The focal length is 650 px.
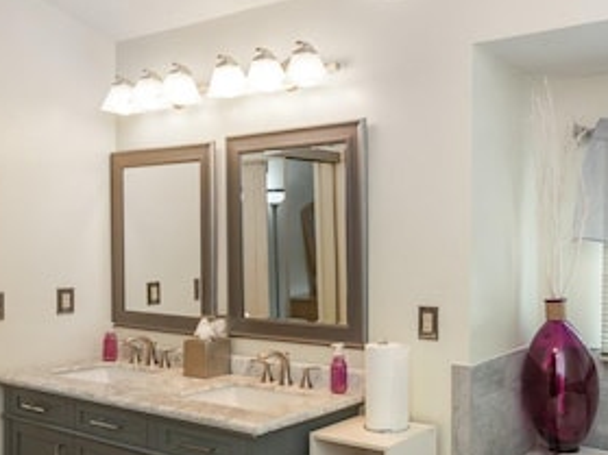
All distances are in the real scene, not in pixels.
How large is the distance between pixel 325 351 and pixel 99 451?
2.99ft

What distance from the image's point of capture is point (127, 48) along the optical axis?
345 centimetres

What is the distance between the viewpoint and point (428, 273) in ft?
7.62

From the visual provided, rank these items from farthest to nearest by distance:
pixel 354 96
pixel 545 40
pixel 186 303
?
pixel 186 303
pixel 354 96
pixel 545 40

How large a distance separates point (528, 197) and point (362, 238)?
0.72 metres

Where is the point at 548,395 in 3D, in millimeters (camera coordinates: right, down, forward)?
(921, 632, 2324)

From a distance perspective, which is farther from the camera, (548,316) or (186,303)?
(186,303)

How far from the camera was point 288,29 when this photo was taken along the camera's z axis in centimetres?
277

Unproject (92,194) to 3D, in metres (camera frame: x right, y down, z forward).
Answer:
(-1.00, -0.15, 3.40)

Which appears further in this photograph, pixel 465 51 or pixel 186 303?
pixel 186 303

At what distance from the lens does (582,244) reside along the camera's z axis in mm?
2543

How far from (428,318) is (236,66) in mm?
1320

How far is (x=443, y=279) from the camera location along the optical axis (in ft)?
7.47

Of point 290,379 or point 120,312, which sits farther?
point 120,312

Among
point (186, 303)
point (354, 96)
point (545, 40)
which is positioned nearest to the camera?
point (545, 40)

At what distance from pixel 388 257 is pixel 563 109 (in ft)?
3.20

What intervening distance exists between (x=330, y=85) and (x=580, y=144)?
1045 millimetres

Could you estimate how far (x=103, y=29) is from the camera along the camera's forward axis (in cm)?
340

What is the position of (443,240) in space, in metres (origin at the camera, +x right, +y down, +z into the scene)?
(0.51, 0.05, 2.29)

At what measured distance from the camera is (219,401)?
2.62m

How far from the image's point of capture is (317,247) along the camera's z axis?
8.67 ft

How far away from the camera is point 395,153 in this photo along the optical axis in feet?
7.99

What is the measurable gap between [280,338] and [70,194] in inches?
50.3
